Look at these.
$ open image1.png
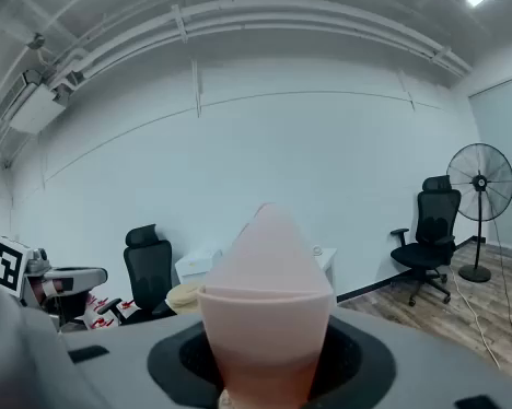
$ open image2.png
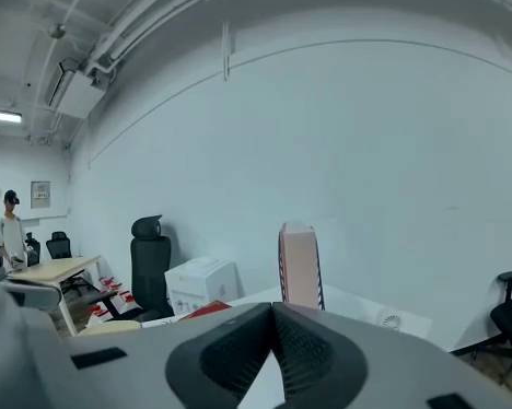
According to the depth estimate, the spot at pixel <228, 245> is 1.04 m from the camera.
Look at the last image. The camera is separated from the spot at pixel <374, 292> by 0.69 m.
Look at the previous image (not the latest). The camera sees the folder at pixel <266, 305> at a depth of 0.05 m.
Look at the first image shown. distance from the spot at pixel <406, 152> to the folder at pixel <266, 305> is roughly 2.34 m
